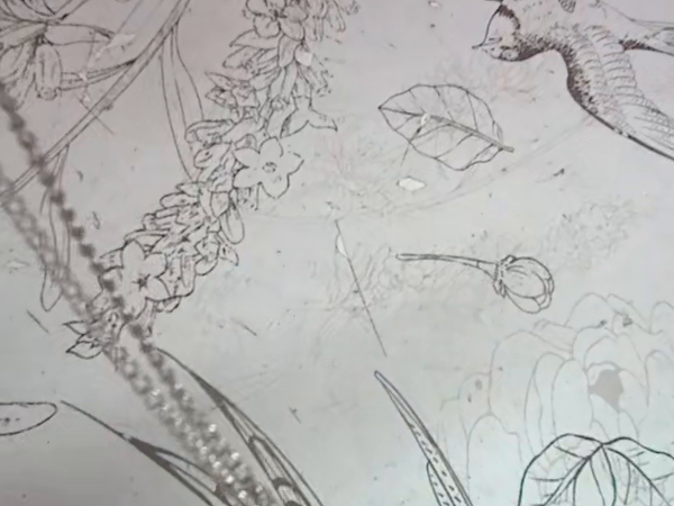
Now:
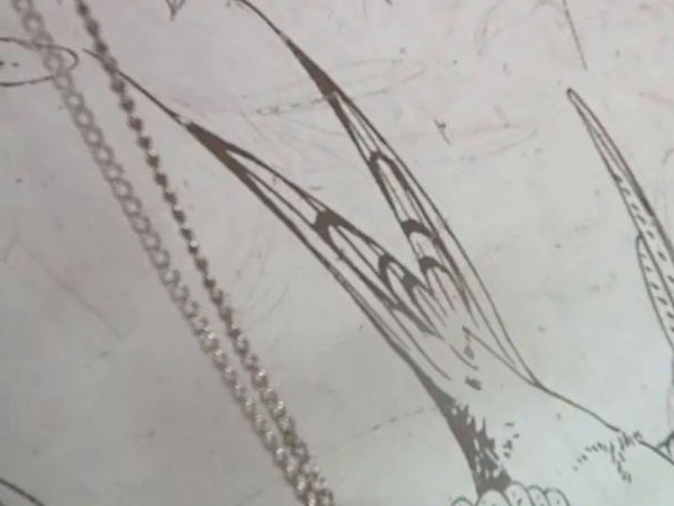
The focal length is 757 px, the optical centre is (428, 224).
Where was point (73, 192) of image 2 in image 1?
[58, 498]
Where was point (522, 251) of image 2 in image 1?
[352, 486]
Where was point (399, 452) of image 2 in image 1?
out of view
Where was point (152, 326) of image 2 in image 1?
out of view
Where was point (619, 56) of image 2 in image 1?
[408, 343]
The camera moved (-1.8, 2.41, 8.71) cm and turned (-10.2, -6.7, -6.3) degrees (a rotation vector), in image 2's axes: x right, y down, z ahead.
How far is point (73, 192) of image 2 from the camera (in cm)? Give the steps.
In image 1: (58, 498)
Lens distortion: small, but non-square pixels can throw off triangulation
Depth ≈ 11.8 cm
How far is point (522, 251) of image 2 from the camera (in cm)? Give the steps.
In image 1: (352, 486)
Lens distortion: small, but non-square pixels can throw off triangulation
Depth ≈ 13.5 cm
